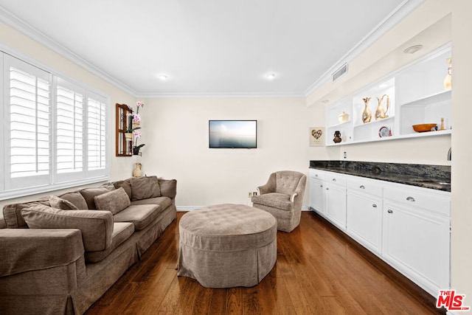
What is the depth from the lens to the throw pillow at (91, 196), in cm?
262.9
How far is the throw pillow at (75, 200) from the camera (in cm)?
233.0
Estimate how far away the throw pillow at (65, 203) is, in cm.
197.5
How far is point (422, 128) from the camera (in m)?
2.363
